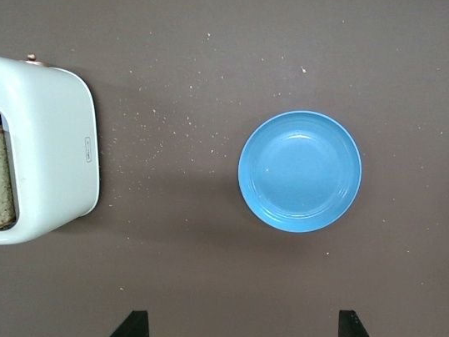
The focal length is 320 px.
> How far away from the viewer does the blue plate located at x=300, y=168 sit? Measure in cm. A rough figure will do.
53 cm.
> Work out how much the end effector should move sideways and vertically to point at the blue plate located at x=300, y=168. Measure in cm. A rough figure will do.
Right by 7 cm, up by 7 cm.
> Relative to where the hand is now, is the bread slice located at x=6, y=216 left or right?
Left.
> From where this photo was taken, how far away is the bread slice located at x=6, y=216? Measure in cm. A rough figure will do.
38 cm.
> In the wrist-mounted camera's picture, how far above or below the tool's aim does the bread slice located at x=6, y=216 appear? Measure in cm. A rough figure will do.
Up by 2 cm.
